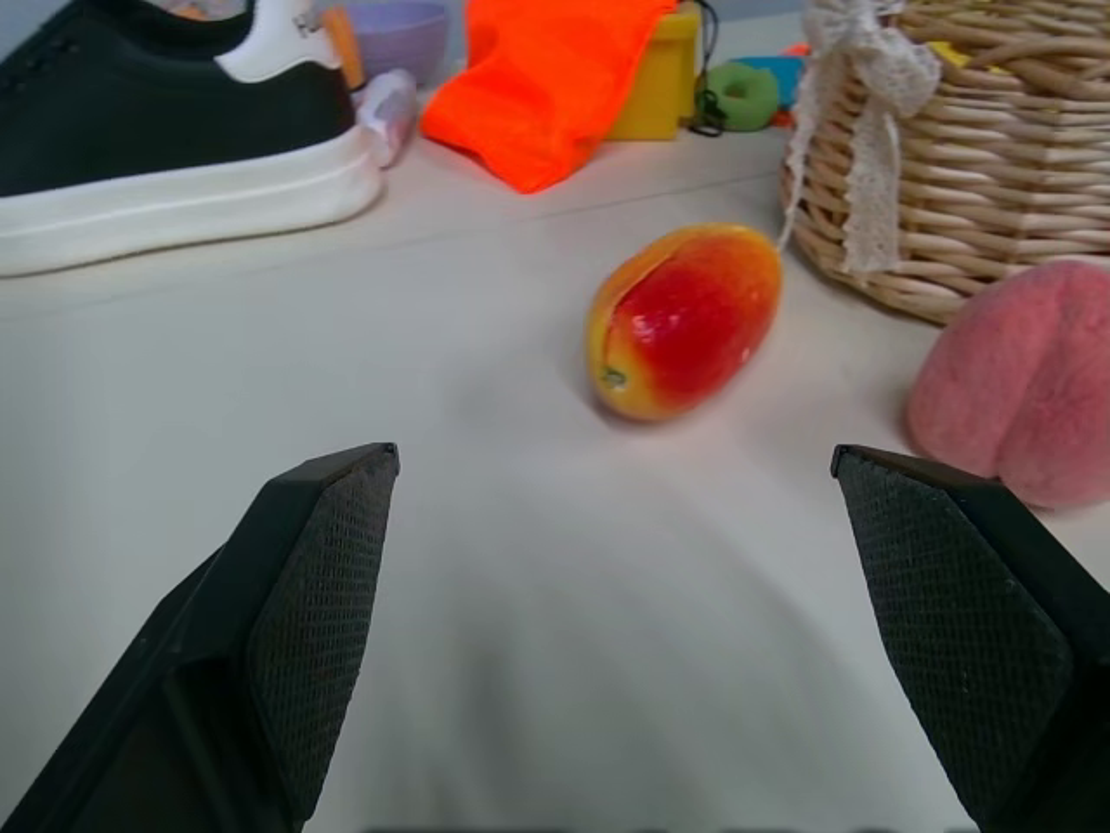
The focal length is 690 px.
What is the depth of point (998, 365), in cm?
18.3
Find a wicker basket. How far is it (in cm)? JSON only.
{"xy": [1003, 191], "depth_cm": 23.1}
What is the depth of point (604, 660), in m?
0.170
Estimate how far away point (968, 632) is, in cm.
7.1
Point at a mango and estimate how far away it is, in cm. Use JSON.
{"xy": [684, 313], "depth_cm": 20.7}
